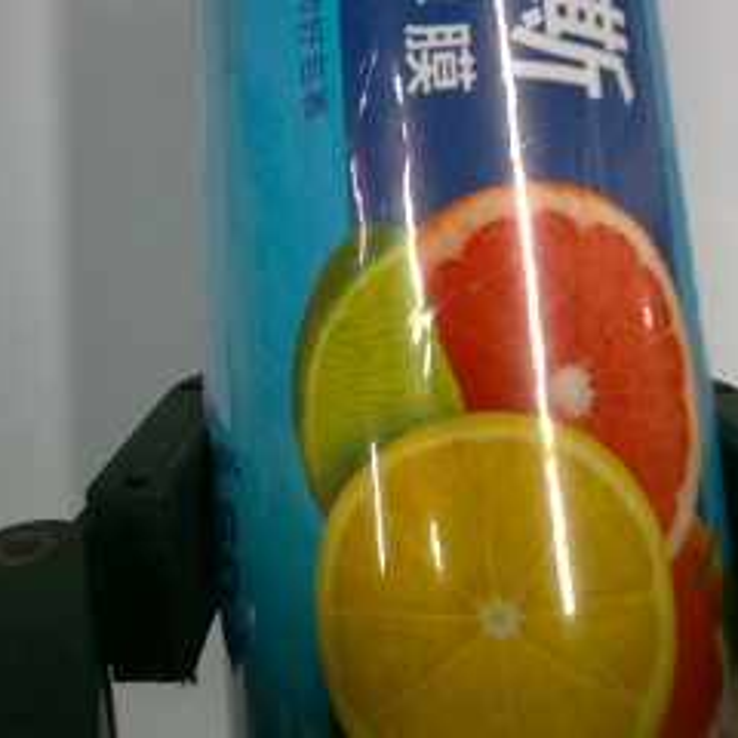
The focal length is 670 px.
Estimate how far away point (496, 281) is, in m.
0.066
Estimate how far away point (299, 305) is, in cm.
7.0
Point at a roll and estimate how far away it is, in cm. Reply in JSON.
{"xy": [478, 462], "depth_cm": 6.4}
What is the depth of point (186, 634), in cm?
7.5
